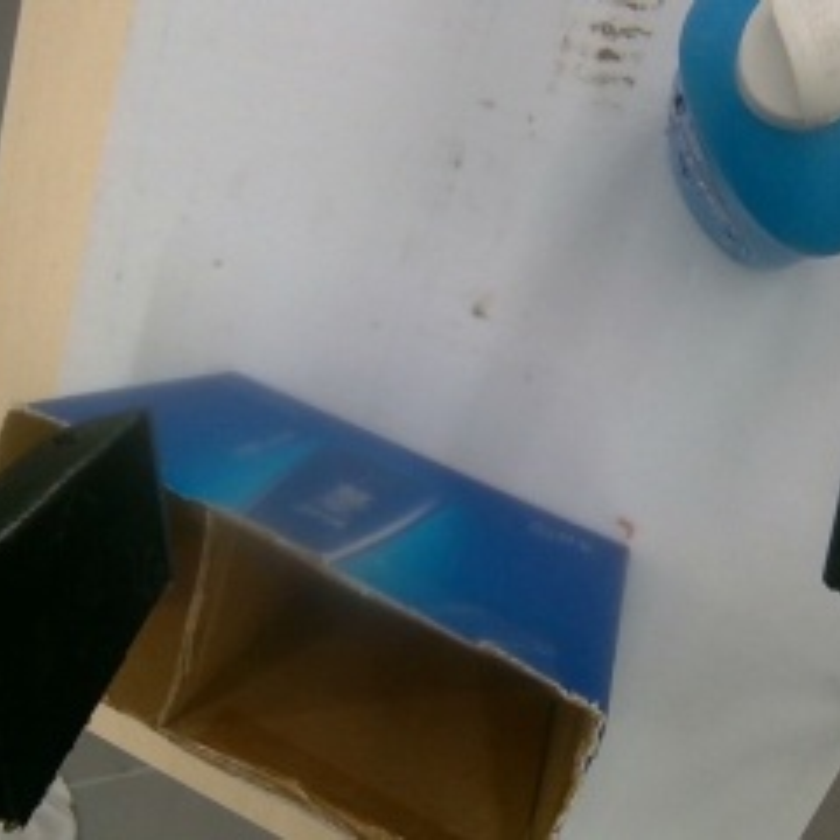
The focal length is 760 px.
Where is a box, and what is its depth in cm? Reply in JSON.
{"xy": [372, 656], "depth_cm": 38.8}
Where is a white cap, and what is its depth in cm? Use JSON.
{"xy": [813, 43], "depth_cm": 16.7}
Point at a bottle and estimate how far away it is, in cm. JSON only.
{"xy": [799, 110], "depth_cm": 17.6}
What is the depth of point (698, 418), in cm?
37.3
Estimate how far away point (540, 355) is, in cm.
39.1
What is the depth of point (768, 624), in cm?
38.0
